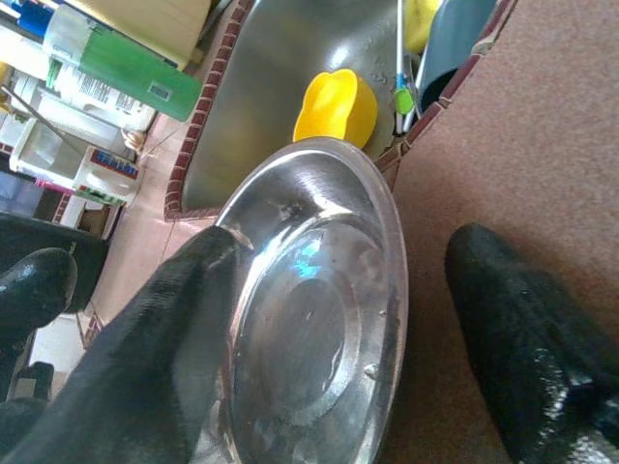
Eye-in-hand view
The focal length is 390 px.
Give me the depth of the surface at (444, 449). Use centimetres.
About 8.9 centimetres.
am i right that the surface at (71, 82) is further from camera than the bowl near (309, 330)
Yes.
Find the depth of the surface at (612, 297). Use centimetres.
About 7.5 centimetres.
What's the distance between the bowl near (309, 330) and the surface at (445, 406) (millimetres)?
About 65 millimetres.
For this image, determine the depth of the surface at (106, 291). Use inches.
About 22.8 inches.
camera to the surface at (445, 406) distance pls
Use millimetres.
About 93 millimetres.
